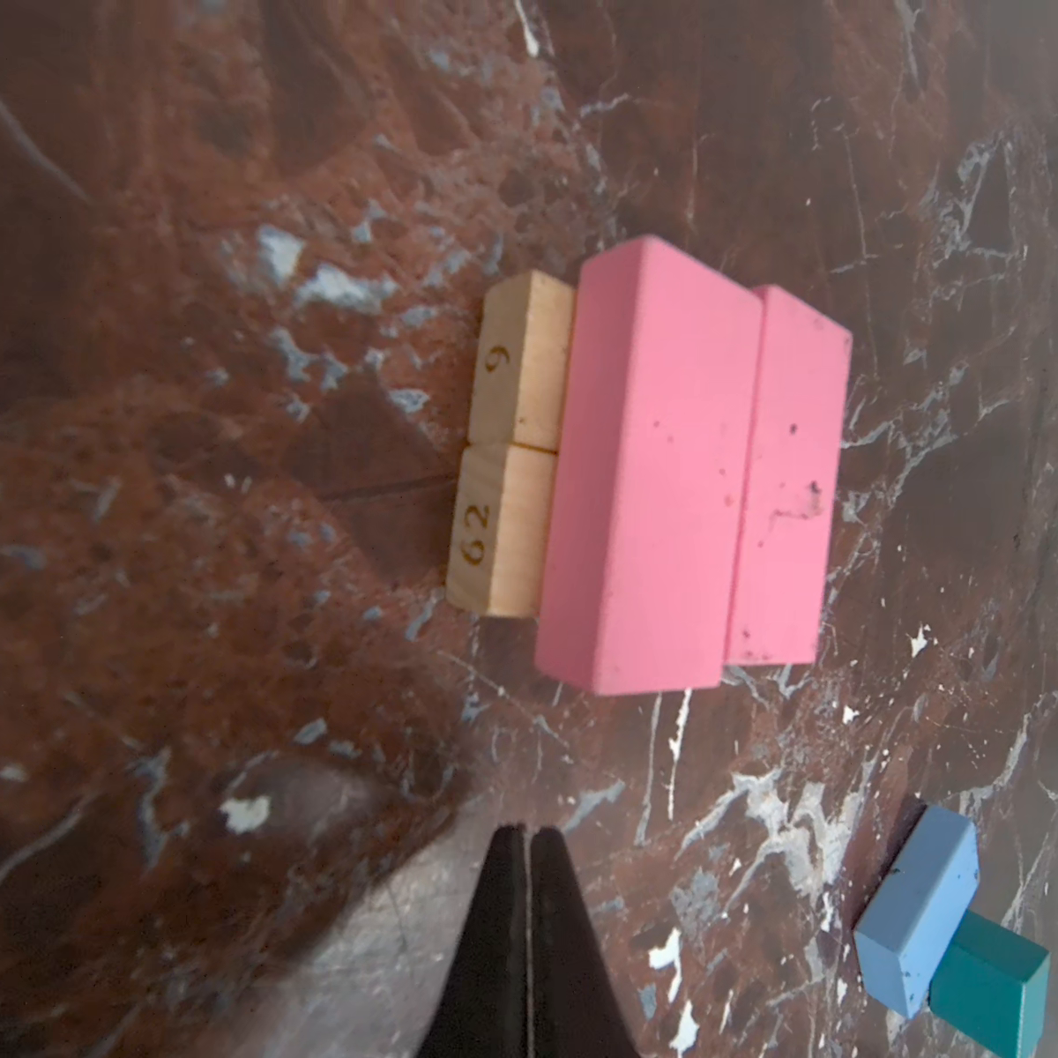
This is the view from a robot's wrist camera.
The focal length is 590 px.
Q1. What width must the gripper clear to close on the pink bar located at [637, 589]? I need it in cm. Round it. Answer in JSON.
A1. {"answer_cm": 3}

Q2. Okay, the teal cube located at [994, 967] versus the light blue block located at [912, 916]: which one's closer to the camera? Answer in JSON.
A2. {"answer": "light blue block"}

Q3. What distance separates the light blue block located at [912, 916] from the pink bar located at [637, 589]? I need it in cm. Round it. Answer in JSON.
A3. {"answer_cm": 19}

